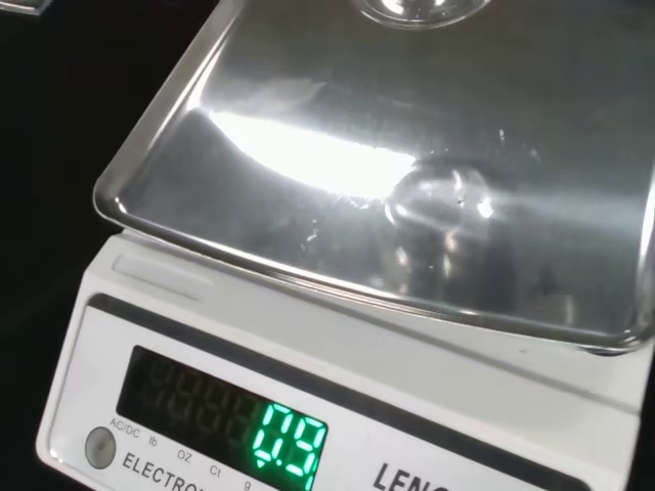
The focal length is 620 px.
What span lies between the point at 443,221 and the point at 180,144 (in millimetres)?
103

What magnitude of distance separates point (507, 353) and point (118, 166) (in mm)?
148

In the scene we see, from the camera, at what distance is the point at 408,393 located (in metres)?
0.189

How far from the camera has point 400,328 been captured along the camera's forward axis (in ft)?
0.656

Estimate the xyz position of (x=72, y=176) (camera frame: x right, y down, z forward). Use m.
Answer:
(-0.138, -0.038, 0.337)

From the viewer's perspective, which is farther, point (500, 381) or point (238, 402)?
point (238, 402)

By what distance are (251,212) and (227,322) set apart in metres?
0.039

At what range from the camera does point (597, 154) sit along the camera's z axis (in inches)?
7.93

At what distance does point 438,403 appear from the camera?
18.6cm

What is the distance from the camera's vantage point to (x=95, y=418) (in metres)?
0.225

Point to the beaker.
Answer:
(419, 11)

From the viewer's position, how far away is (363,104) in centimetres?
23.0

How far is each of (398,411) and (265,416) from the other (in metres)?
0.044

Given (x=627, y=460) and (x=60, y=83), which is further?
(x=60, y=83)

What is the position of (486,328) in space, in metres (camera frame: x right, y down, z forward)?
(0.045, 0.024, 0.181)

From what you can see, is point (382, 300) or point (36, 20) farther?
point (36, 20)

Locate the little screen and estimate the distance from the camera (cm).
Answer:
(220,428), 20.8 cm

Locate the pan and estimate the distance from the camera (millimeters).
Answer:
(409, 174), 212 millimeters

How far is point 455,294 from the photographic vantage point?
188 millimetres

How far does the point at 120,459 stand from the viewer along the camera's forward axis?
0.220 meters
